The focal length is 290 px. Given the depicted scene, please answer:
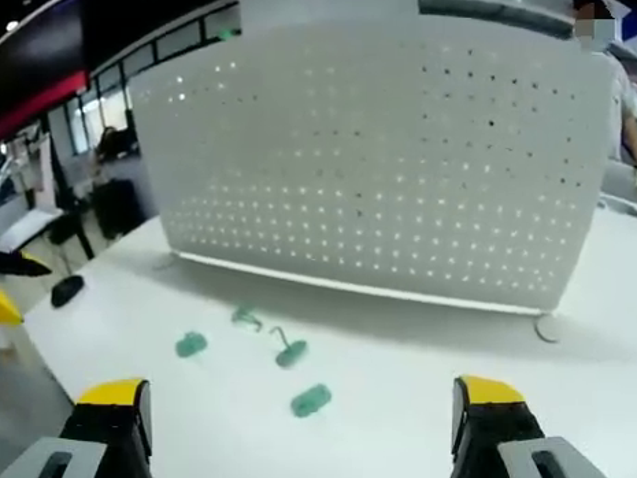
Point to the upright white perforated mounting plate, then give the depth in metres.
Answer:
(406, 169), 0.321 metres

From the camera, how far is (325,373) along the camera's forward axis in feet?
1.015

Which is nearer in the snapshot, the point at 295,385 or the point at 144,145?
the point at 295,385

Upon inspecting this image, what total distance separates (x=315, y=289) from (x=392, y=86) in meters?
0.307

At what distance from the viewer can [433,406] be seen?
0.255 metres

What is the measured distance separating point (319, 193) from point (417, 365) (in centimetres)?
24.7

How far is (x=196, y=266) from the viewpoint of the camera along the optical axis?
1.703 ft

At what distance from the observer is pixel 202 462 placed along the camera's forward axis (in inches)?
8.14

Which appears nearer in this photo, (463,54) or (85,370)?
(463,54)

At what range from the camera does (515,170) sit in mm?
270

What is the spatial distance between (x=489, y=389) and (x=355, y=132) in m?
0.299

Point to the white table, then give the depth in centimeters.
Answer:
[433,456], 20.3 centimeters

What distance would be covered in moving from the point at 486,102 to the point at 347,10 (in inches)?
107.81

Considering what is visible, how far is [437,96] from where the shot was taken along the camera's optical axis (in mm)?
266

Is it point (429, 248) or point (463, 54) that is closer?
point (463, 54)

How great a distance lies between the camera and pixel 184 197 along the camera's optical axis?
469 mm

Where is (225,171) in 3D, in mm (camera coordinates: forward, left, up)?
(411, 138, 101)

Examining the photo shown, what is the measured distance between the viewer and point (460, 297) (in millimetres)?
376

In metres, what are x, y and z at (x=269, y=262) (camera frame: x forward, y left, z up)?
(0.471, 0.081, -0.038)
